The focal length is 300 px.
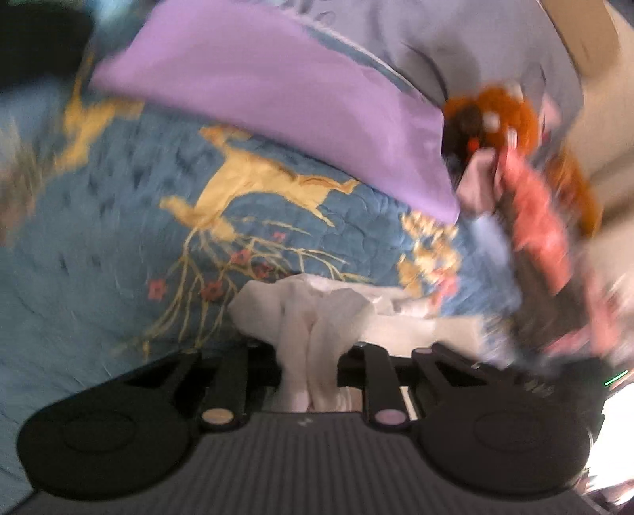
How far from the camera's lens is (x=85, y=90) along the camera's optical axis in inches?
7.32

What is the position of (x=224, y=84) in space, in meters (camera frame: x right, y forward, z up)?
(-0.061, 0.190, 0.133)

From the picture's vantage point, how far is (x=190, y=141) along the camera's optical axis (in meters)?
0.184

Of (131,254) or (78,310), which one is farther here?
(131,254)

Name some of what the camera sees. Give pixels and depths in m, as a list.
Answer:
- orange plush toy (498, 119): 0.372 m
- purple pillow (277, 92): 0.212 m
- blue quilted bedspread (100, 245): 0.132 m
- white garment (317, 312): 0.119 m
- grey pillow (455, 44): 0.390 m

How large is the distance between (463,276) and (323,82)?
274 millimetres

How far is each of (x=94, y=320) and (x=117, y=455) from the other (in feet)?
0.343

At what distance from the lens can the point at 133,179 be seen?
155 millimetres

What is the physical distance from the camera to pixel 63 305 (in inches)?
4.40

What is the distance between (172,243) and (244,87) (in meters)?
0.135

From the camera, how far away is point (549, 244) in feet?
1.249

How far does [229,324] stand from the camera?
0.152 m

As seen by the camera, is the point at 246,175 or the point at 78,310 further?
the point at 246,175

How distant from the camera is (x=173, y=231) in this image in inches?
6.10

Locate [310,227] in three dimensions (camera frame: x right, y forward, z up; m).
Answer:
(0.004, 0.207, 0.022)

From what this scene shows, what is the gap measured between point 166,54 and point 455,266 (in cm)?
36.9

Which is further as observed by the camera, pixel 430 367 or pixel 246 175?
pixel 246 175

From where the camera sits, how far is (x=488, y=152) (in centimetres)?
40.5
